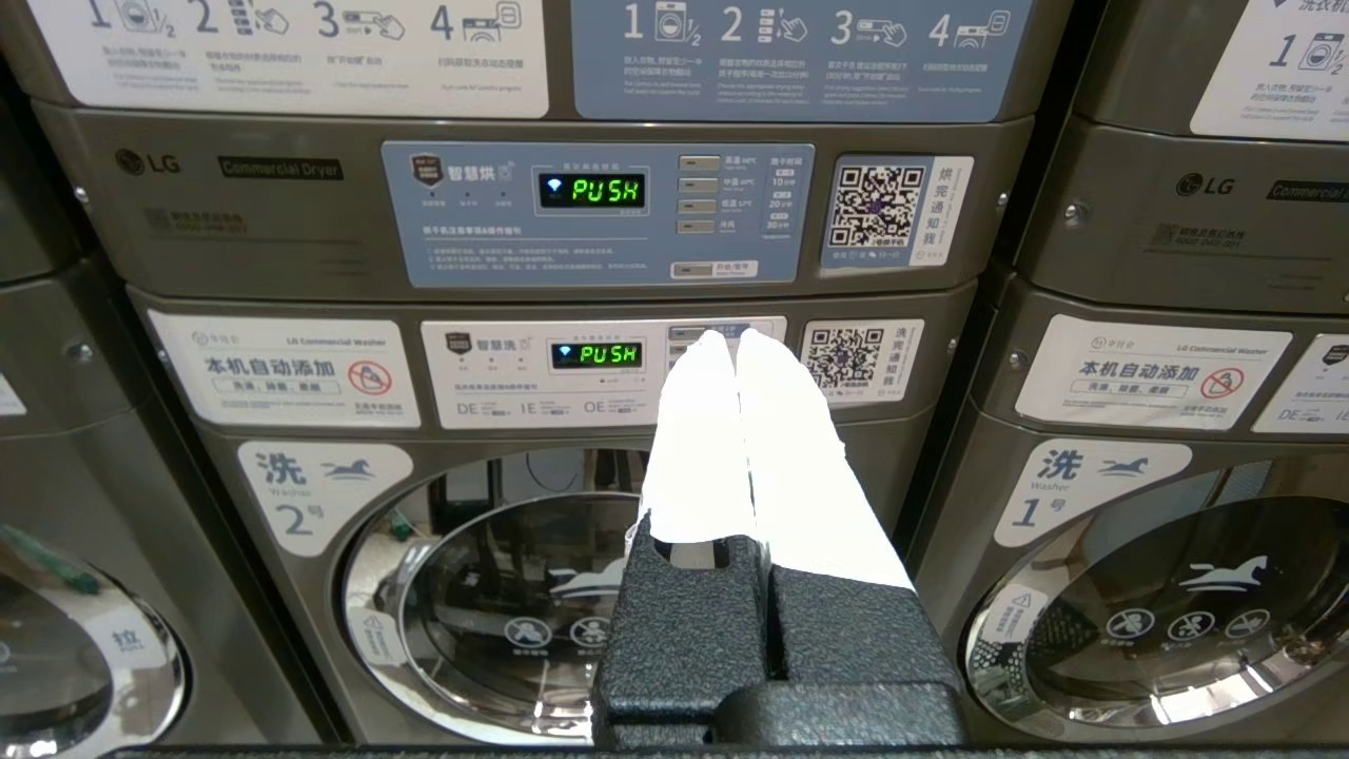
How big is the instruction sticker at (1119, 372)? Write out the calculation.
True span ≈ 19.6 cm
Edge pixels: (1032, 366), (1262, 384)
Span in the image = sqrt((1262 - 1032)^2 + (384 - 366)^2) = 231 px
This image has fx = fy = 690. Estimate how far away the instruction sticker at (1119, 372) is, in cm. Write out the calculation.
Distance from the camera = focal length * true span / span in the image = 690 * 19.6 / 231 = 58.5 cm
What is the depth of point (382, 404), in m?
0.56
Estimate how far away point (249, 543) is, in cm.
73.8
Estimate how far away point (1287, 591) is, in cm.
81.3
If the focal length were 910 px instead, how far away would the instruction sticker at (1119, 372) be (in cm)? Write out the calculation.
Distance from the camera = focal length * true span / span in the image = 910 * 19.6 / 231 = 77.2 cm
